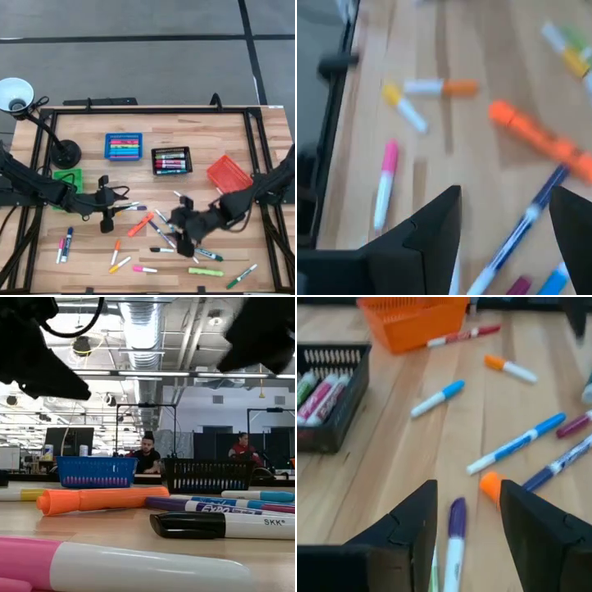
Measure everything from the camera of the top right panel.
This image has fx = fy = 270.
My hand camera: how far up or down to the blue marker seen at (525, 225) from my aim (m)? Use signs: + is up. -0.077
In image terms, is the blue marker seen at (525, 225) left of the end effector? No.
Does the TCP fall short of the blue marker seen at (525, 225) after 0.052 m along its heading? Yes.
